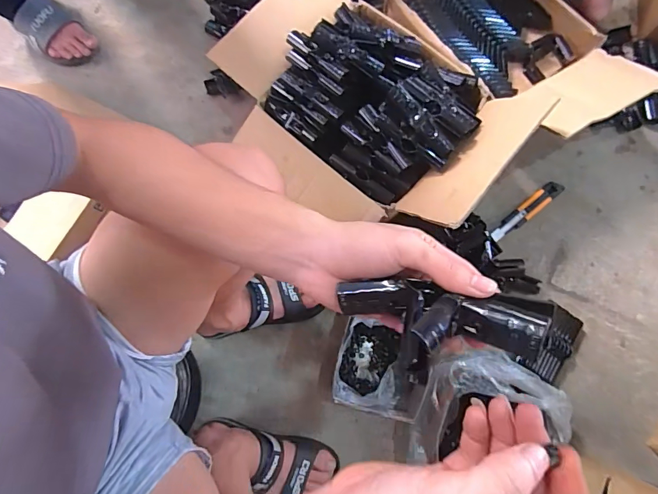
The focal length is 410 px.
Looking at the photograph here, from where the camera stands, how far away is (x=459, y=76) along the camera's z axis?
70.3cm

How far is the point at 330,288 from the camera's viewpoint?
31.0 centimetres

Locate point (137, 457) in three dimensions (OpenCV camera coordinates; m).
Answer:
(-0.233, 0.255, 0.501)

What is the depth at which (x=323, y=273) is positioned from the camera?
30.6 centimetres

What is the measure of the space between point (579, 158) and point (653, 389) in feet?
1.487

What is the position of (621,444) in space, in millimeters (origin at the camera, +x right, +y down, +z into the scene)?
(519, 350, 732)

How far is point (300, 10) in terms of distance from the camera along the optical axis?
73.7cm

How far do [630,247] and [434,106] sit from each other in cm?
49.4

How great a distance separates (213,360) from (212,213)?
0.538 m

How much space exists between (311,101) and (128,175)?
1.476 ft

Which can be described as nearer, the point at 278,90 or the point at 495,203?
the point at 278,90

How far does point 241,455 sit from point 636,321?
740 millimetres

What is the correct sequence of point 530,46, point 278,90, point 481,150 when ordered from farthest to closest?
point 530,46
point 278,90
point 481,150

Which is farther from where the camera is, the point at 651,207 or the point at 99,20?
the point at 99,20

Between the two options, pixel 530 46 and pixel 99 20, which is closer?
pixel 530 46

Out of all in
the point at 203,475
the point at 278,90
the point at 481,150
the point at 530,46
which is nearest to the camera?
the point at 203,475

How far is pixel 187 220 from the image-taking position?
326mm

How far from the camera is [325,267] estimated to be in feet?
0.995

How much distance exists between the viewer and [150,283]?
44.1cm

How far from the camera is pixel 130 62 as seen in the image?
0.902 metres

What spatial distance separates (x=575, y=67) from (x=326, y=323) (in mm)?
644

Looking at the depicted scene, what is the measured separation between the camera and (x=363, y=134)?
69.2cm

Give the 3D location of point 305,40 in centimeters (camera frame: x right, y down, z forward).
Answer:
(-3.9, -35.2, 70.3)
